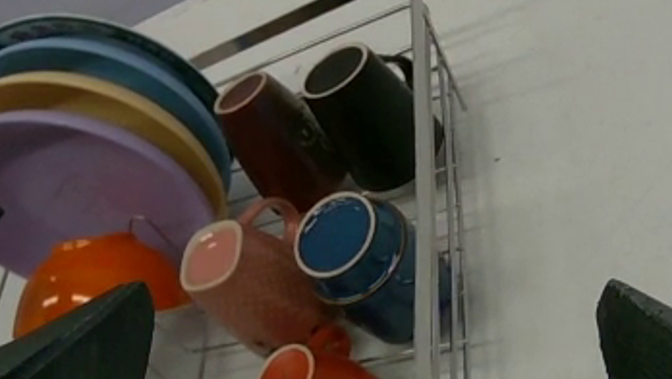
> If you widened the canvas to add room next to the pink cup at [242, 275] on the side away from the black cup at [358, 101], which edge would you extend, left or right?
Left
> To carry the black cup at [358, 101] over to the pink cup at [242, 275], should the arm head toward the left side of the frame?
Yes
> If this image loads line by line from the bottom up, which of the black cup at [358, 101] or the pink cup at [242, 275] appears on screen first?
The pink cup
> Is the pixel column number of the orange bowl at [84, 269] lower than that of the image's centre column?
Yes
